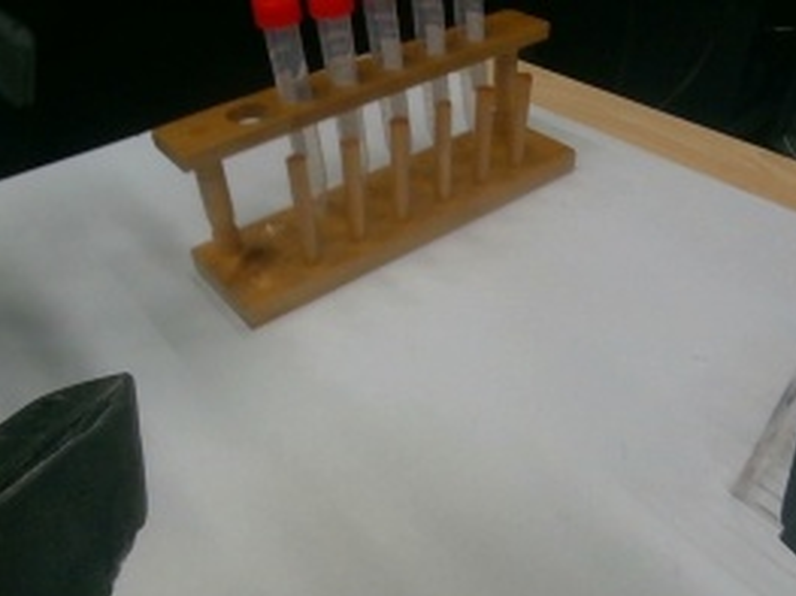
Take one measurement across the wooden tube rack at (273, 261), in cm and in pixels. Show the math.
Actual size ≈ 19.2 cm
Edges: (214, 223), (529, 116)
Size in the image = sqrt((529 - 214)^2 + (223 - 116)^2) = 333 px
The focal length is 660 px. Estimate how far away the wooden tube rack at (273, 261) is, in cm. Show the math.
Distance = focal length * actual size / size in the image = 660 * 19.2 / 333 = 38.1 cm
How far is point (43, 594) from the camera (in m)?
0.067
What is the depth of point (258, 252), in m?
0.357
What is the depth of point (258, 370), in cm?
31.5
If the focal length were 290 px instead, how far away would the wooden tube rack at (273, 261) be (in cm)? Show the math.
Distance = focal length * actual size / size in the image = 290 * 19.2 / 333 = 16.7 cm
